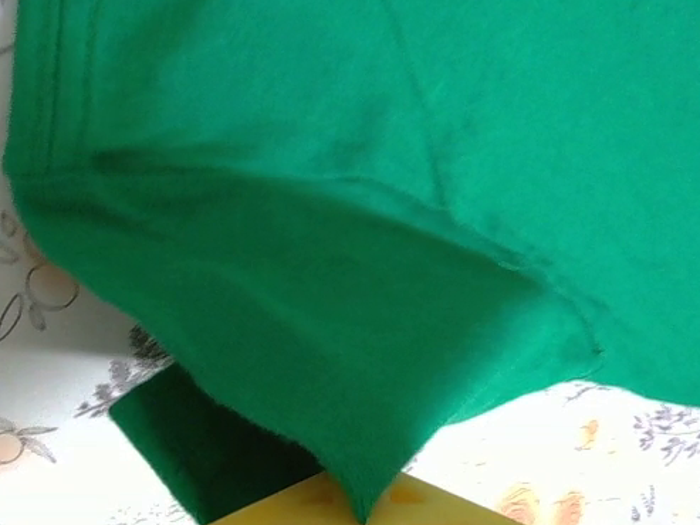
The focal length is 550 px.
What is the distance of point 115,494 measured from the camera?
4.78 inches

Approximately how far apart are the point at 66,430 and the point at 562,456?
0.196 meters

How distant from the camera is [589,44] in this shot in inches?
8.16

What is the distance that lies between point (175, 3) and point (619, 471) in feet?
0.889

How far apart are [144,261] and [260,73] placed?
5.2 cm

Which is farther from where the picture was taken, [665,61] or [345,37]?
[665,61]

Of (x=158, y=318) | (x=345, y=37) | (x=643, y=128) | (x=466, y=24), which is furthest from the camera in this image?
(x=643, y=128)

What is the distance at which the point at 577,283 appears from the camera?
0.708ft

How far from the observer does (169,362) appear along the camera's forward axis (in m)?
0.127

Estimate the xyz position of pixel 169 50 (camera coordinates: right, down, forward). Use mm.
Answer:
(-38, -45, 119)

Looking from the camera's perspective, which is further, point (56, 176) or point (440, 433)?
point (440, 433)

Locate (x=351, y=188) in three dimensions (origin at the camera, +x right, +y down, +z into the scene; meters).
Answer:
(0.000, -0.020, 0.148)

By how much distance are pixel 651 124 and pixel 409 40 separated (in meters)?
0.138

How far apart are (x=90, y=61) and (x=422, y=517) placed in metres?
0.104

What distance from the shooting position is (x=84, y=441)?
0.383 feet

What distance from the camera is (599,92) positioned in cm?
21.4

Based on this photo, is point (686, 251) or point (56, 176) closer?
point (56, 176)

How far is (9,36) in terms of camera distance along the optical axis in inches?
4.10

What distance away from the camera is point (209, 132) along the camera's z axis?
12.5cm

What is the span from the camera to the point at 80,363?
0.378 feet

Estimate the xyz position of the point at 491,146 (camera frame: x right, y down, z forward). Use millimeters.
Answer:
(46, -37, 180)

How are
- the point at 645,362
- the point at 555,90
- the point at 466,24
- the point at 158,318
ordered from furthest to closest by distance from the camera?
the point at 645,362
the point at 555,90
the point at 466,24
the point at 158,318
